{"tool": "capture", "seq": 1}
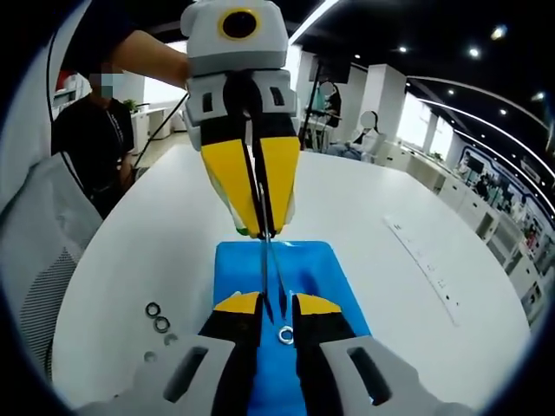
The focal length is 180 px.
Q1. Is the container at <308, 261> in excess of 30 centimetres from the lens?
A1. Nope.

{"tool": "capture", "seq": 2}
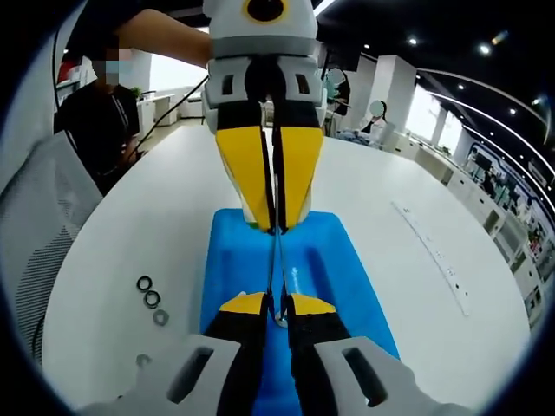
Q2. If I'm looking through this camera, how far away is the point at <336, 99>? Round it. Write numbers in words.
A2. One hundred fifty-eight centimetres.

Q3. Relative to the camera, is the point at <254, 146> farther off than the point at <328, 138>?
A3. Nope.

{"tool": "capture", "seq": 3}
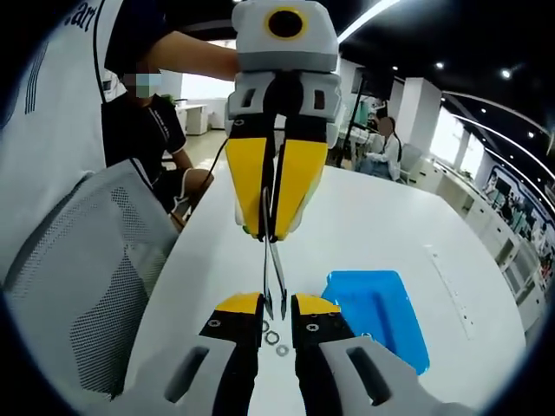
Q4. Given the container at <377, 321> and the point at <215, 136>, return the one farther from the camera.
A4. The point at <215, 136>.

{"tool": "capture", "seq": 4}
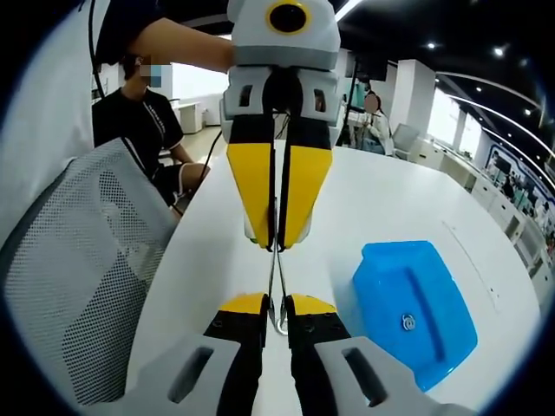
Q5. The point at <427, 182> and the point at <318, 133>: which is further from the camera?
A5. The point at <427, 182>.

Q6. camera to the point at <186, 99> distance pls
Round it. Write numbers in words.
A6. Three hundred forty-three centimetres.

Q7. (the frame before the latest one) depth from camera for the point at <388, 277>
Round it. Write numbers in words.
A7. Twenty-three centimetres.

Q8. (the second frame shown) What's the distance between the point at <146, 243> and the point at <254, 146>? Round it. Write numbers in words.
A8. Eighteen centimetres.

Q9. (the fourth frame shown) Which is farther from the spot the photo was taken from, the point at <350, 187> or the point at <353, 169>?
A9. The point at <353, 169>.

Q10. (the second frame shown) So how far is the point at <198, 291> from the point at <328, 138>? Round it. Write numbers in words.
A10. Seventy-one centimetres.

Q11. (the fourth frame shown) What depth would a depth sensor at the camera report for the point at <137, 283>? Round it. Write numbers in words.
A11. Seventeen centimetres.

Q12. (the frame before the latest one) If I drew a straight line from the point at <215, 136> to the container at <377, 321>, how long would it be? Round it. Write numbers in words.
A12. Four hundred twenty-two centimetres.

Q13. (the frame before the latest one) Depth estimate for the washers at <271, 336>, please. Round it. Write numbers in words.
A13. Nineteen centimetres.

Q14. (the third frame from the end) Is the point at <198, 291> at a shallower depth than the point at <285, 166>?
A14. Nope.

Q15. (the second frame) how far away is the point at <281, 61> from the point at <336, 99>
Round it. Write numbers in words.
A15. One hundred ninety-two centimetres.

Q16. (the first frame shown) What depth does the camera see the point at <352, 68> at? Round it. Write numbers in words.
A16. Three hundred sixteen centimetres.

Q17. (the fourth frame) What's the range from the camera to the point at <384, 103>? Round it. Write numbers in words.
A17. Three hundred twenty-five centimetres.

